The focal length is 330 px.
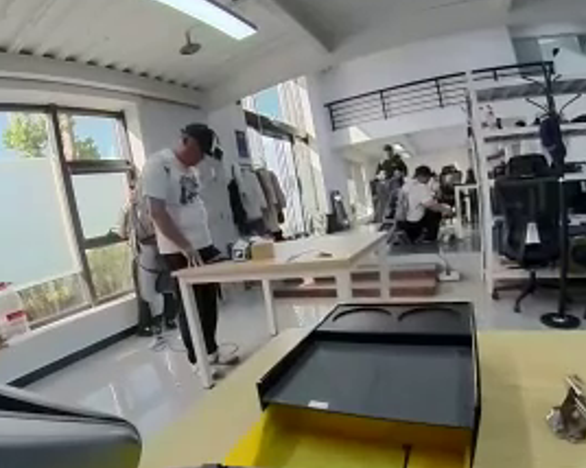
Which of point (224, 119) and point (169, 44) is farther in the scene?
point (224, 119)

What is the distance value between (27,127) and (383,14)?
1652.3cm

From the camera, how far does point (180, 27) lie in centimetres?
1285.8

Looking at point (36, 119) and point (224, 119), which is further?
point (224, 119)

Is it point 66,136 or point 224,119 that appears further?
point 224,119

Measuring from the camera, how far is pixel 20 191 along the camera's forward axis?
11322 millimetres

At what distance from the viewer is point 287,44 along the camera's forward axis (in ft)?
53.508

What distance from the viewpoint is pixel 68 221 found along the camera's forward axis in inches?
515.89

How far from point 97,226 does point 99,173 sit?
2.711m

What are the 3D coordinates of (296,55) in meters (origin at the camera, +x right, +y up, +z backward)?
(0.399, 8.988, -16.534)

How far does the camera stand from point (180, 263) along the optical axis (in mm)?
8559

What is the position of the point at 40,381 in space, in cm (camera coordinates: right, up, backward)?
(-988.9, -556.4, -977.6)

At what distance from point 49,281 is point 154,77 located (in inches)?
462.15

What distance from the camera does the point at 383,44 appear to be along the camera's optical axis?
50.726 feet

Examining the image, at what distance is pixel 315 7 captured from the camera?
1338.9 cm

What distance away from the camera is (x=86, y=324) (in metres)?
12.165

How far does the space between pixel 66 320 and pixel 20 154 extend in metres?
7.647

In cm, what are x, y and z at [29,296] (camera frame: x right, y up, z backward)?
(-1090.9, -220.9, -1095.6)

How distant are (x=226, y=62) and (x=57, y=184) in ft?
34.438

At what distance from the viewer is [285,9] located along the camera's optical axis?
41.169 feet

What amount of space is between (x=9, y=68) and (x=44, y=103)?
2.770 m
